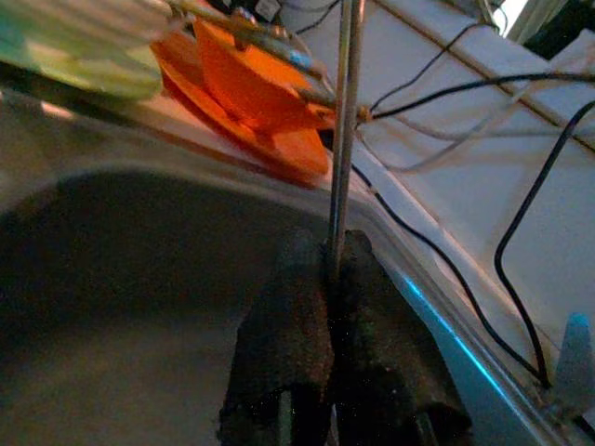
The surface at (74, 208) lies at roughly 18 centimetres from the camera.
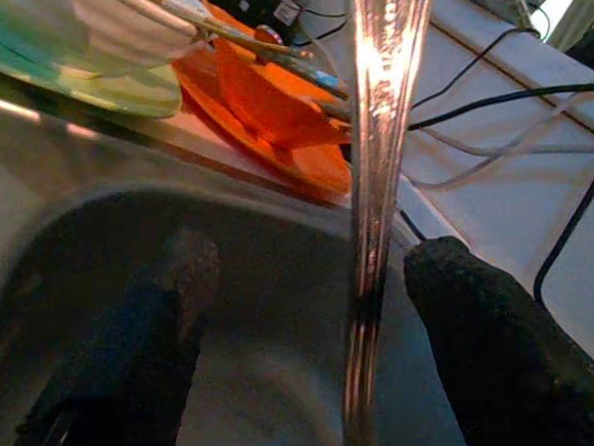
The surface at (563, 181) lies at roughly 40 centimetres from the camera.
